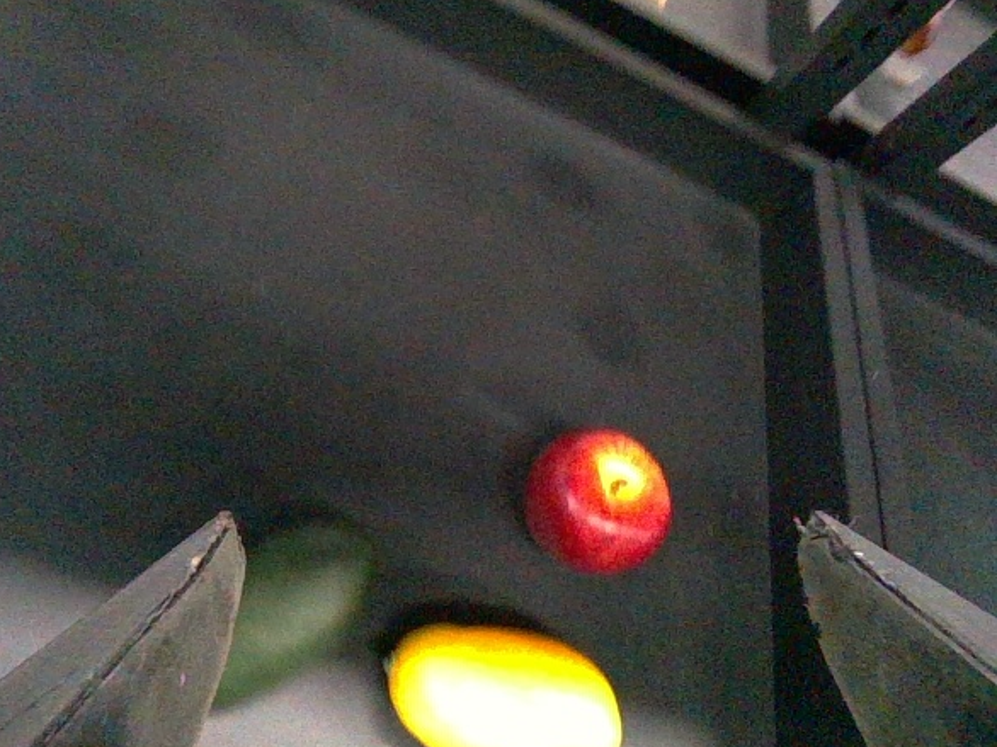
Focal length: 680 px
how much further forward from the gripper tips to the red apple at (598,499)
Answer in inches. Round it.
9in
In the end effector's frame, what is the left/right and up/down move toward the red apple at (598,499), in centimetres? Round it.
7cm right, 18cm down
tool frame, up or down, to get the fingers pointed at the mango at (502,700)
down
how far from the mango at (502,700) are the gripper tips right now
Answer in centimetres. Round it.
26cm
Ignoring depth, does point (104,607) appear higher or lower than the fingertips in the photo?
lower
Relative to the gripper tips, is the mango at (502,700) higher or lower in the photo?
lower
